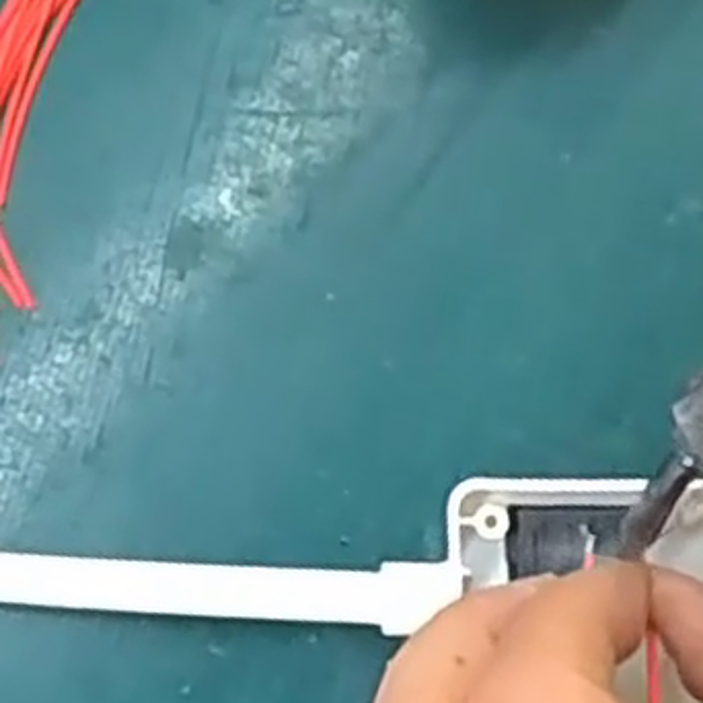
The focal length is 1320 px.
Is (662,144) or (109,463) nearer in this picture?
(109,463)

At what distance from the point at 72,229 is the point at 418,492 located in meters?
0.08

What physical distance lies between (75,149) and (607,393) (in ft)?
0.35

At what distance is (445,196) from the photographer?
9.64 inches

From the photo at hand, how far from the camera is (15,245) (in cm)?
23.5

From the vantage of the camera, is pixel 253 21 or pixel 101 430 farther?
pixel 253 21

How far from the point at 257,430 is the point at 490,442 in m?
0.04

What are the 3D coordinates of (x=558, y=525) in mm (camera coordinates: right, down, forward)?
(32, 27, 213)

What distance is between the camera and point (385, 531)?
0.23m

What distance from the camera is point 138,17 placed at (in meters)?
0.25

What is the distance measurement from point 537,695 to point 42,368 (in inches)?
4.25

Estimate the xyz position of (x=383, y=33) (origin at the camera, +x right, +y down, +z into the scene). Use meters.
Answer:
(0.006, -0.061, 0.251)

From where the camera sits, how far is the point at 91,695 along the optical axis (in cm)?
21.8

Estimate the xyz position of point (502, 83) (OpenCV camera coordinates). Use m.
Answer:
(0.029, -0.051, 0.251)

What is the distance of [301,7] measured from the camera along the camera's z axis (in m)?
0.25

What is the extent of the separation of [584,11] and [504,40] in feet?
0.06

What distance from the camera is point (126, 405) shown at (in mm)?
229

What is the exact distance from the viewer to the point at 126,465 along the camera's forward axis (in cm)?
22.6

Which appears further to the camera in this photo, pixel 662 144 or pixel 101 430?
pixel 662 144

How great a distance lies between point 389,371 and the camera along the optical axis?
0.23m

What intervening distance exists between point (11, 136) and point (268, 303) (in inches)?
2.29
